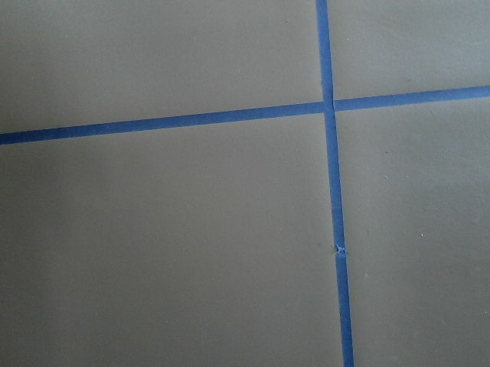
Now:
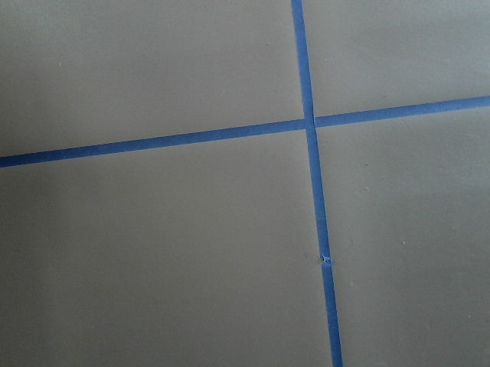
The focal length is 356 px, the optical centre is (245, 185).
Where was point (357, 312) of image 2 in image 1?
[371, 305]
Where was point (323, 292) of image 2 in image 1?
[336, 283]
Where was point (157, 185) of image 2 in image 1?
[166, 167]
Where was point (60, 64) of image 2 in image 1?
[66, 36]
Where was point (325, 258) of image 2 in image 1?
[340, 249]
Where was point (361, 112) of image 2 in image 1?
[383, 96]
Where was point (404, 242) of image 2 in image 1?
[422, 234]
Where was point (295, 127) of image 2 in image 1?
[313, 110]
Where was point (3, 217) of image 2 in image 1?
[3, 197]
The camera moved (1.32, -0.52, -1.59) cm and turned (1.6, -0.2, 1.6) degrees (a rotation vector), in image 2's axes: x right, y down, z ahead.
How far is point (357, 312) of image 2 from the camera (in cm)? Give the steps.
Same point in image 1: (371, 305)
Lens distortion: small
Without the rotation = (371, 305) rotated by (-1.6, 0.2, -1.6) degrees = (377, 313)
Parallax in x = 377 - 357 = 20 px
Pixels from centre = 377 - 245 = 132 px
Depth = (focal length × move right - pixels from centre × move ahead) / parallax = (356 × 1.32 - 132 × (-1.59)) / 20 = (469.92 - (-209.88)) / 20 = 679.8 / 20 = 34.0 cm
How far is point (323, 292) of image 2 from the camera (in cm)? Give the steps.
Same point in image 1: (336, 283)
Lens distortion: small
Without the rotation = (336, 283) rotated by (-1.6, 0.2, -1.6) degrees = (341, 291)
Parallax in x = 341 - 323 = 18 px
Pixels from centre = 341 - 245 = 96 px
Depth = (focal length × move right - pixels from centre × move ahead) / parallax = (356 × 1.32 - 96 × (-1.59)) / 18 = (469.92 - (-152.64)) / 18 = 622.56 / 18 = 34.6 cm
